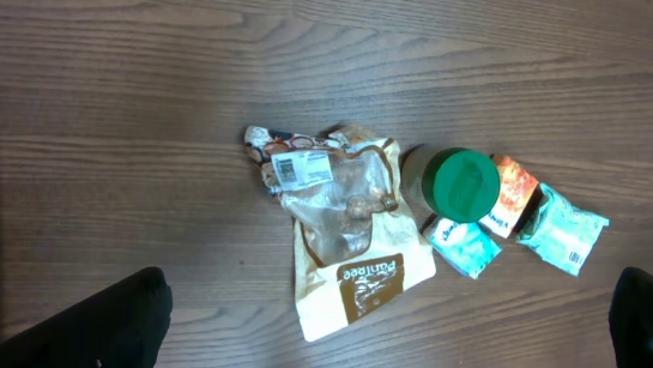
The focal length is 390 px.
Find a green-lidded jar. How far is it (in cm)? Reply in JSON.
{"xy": [451, 178], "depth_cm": 33.7}
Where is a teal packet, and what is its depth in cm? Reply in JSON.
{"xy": [560, 233], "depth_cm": 43.8}
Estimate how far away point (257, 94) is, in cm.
37.2
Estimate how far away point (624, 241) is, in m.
0.499
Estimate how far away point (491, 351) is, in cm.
46.5
